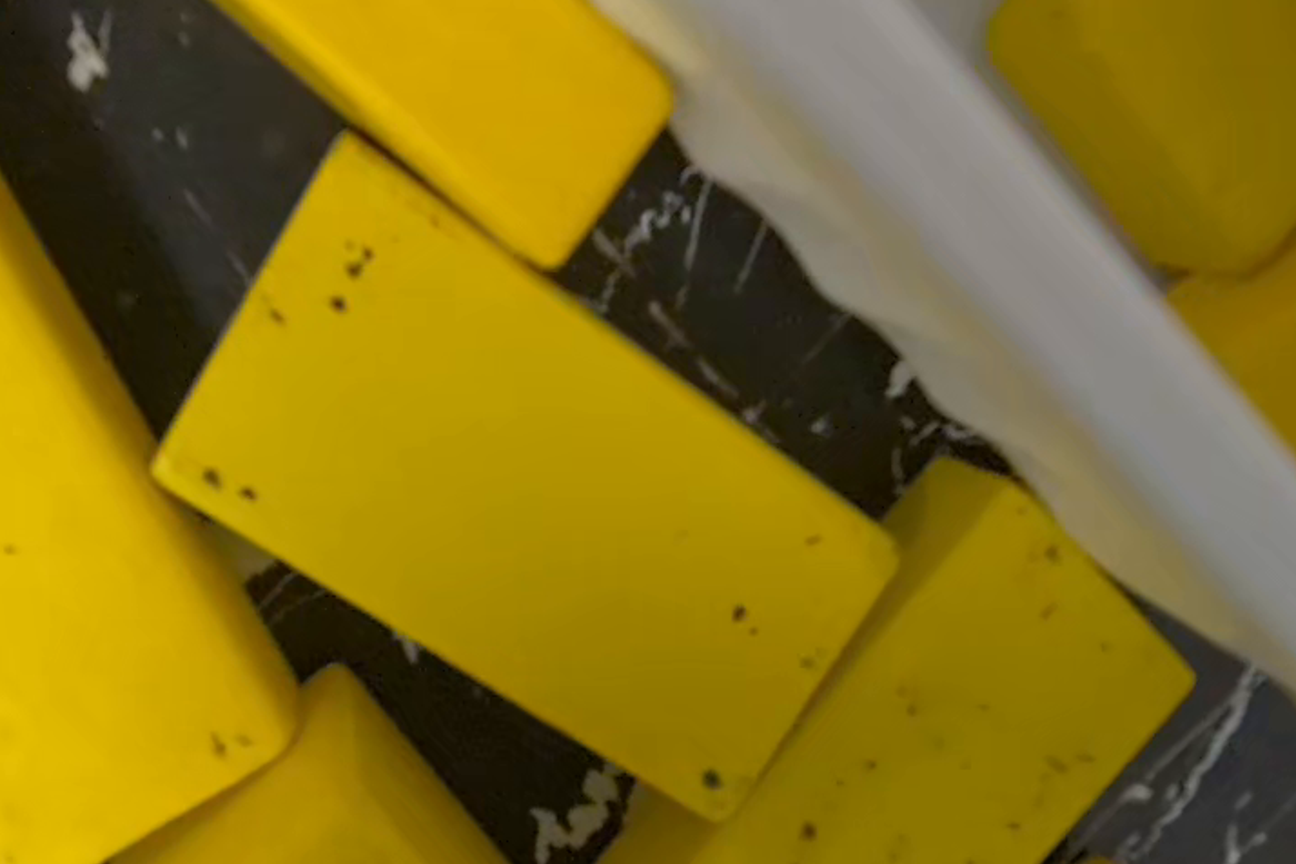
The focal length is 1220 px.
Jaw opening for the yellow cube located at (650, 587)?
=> 29 mm
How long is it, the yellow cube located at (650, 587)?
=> 59 mm
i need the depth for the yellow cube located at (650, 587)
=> 106 mm
